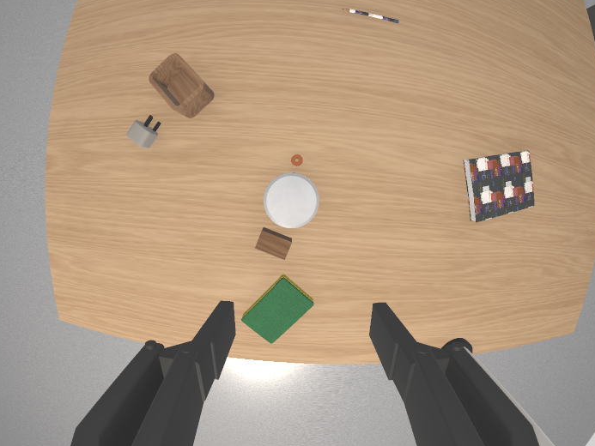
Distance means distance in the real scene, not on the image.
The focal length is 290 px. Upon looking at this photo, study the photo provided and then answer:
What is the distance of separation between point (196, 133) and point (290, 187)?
0.718 feet

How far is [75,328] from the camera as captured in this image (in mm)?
1235

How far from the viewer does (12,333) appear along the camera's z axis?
4.088ft

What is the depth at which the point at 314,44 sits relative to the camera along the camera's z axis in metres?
0.45

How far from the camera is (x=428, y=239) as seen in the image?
20.03 inches

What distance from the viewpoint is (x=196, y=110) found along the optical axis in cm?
44.6

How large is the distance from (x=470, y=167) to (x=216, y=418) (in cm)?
166.6

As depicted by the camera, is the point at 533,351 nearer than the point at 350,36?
No

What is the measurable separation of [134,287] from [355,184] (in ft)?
1.54

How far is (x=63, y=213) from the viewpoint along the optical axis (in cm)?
48.3

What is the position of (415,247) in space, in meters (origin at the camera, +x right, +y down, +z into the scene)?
(0.218, 0.046, 0.510)

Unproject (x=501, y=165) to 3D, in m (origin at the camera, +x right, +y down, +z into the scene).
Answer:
(0.402, -0.113, 0.469)

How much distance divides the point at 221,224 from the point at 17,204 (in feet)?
5.24

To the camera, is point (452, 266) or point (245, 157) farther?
point (452, 266)

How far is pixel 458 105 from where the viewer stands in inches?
18.51

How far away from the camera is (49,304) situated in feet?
3.97

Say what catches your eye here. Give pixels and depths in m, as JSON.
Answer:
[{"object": "can", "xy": [291, 200], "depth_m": 0.382}, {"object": "gear", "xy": [297, 157], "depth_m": 0.471}, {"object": "sponge", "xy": [277, 309], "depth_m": 0.496}, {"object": "book", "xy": [499, 184], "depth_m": 0.475}, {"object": "block", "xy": [274, 243], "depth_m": 0.469}, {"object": "charger", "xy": [143, 133], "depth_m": 0.425}]

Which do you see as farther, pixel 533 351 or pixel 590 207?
pixel 533 351
